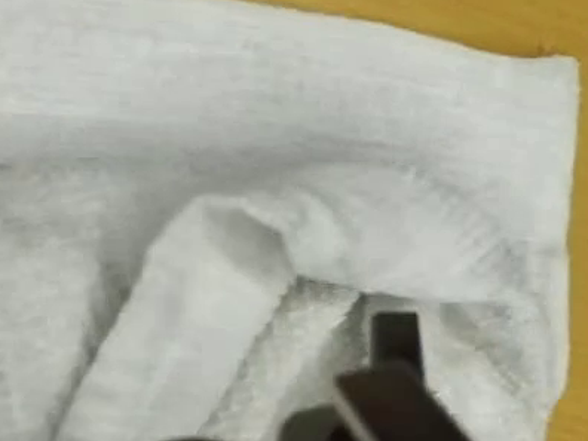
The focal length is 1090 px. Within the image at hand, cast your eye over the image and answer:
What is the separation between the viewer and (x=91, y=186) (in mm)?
285

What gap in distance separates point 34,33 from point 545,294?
0.589 feet

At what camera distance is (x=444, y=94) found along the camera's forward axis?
32.9 centimetres

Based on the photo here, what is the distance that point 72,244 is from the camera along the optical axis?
28.4cm

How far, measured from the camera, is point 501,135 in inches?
13.33

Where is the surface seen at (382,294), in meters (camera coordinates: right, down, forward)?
(0.026, 0.022, 0.317)

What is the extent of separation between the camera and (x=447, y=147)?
0.33m

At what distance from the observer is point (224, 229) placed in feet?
0.95

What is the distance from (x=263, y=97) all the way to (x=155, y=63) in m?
0.03

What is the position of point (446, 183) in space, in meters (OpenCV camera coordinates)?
(0.047, -0.011, 0.332)

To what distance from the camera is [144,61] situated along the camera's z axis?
293mm

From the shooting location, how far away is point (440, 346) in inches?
12.87

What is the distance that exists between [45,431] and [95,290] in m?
0.04

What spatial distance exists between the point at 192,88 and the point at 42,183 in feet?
0.16

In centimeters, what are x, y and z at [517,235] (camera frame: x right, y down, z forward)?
(7.2, 0.5, 34.7)

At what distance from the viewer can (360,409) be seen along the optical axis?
0.13 meters

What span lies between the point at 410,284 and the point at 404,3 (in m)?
0.09
